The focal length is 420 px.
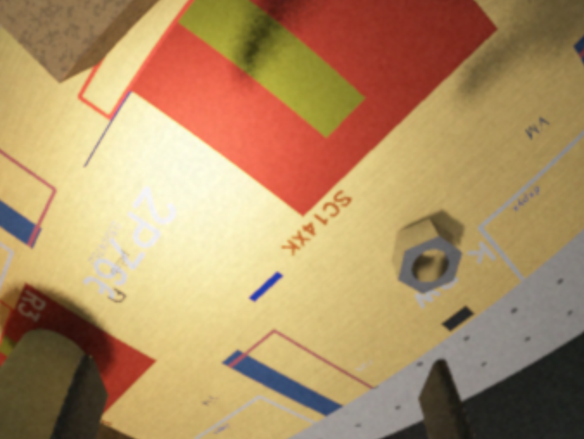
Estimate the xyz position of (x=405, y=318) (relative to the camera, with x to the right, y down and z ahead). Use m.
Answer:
(0.070, 0.060, 0.248)

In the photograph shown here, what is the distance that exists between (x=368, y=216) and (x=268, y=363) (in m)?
0.12

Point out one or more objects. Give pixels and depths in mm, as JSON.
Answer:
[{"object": "nut", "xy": [432, 267], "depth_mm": 220}, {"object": "cup", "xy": [14, 420], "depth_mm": 179}]

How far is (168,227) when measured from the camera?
0.21 m

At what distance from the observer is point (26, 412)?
18.9 centimetres

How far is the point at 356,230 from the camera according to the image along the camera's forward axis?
215 mm

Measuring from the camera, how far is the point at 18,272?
224 mm

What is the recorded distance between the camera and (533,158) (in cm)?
19.4

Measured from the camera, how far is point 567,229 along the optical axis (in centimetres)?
21.6

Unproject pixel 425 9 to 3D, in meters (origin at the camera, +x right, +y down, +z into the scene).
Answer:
(0.057, -0.091, 0.160)

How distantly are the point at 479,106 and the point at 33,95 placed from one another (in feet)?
0.70

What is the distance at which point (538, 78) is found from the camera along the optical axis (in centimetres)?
17.3

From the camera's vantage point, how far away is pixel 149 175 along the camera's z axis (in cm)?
19.7

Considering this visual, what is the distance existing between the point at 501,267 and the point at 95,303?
0.25m
